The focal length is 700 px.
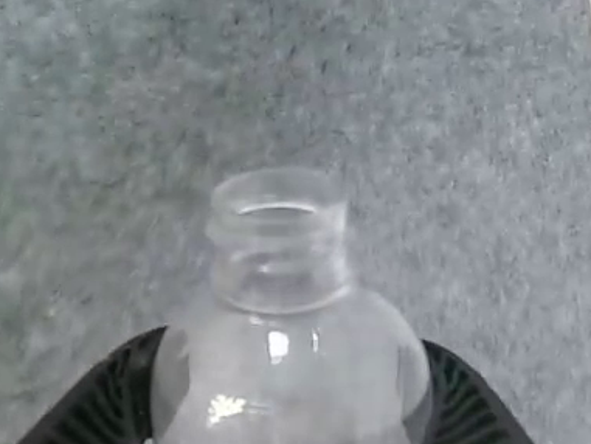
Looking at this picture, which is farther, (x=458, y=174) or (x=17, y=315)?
(x=458, y=174)

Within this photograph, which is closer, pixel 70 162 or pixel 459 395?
pixel 459 395

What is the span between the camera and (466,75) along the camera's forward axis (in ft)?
1.15

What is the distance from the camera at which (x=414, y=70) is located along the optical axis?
338mm

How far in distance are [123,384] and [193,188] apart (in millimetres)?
178

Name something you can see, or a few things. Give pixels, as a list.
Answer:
- clear bottle (278, 241)

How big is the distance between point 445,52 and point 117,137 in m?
0.17

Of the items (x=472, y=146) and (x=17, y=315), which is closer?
(x=17, y=315)

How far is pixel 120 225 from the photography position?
0.901 feet

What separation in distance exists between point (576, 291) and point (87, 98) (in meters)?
0.26

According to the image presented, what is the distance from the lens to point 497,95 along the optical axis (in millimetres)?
357

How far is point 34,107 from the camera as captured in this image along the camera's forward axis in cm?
26.6

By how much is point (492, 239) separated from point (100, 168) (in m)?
0.19

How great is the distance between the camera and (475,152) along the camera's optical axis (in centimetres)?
34.8

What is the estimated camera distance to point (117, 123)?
27.7 centimetres

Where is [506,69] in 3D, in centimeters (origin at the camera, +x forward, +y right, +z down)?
(36.1, 10.8, -7.8)

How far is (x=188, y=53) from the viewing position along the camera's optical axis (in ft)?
0.96

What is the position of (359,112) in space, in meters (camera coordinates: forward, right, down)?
(0.323, 0.029, -0.050)
